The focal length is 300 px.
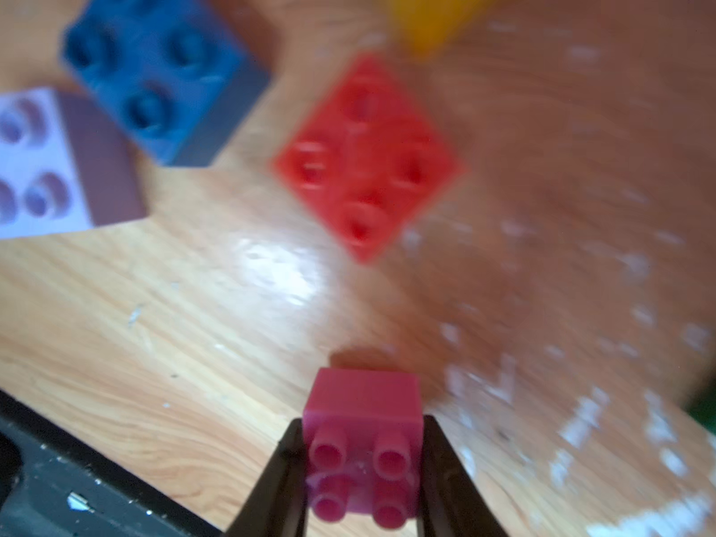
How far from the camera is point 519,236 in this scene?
0.282 ft

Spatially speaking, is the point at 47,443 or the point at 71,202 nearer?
the point at 71,202

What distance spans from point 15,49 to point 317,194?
0.11 meters

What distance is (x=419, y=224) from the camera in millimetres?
88

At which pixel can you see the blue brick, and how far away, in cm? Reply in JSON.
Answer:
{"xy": [161, 74], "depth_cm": 6.8}

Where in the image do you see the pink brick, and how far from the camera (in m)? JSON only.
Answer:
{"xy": [363, 405], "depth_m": 0.077}

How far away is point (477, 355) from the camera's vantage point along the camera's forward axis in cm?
9.7

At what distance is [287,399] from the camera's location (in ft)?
0.36

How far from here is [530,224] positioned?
85 mm

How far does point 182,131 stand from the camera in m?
0.07

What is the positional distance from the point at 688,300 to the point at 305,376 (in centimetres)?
11.8

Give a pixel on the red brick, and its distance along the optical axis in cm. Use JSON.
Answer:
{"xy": [367, 155], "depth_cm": 6.6}

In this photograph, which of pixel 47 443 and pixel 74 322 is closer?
pixel 74 322

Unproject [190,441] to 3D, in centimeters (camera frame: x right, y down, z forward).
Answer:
(-6.6, 6.3, 12.0)

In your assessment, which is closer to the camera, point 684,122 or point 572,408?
point 684,122

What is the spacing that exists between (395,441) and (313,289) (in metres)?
0.05

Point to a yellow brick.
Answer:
(426,23)

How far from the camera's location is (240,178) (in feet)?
0.30

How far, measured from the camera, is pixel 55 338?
0.12 metres

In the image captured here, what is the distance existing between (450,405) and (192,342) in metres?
0.09

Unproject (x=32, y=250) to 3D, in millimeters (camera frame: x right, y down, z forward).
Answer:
(-114, -6, 107)
